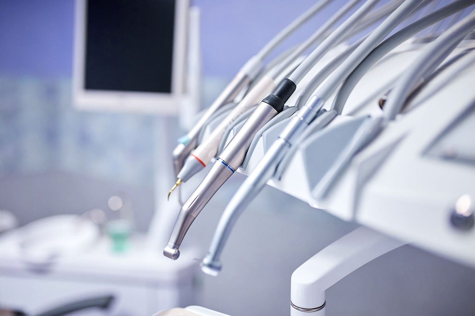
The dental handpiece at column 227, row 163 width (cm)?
Approximately 1.8 cm.
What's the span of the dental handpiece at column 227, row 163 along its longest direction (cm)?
around 18.1 cm
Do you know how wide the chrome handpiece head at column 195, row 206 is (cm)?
1.5 cm or so.
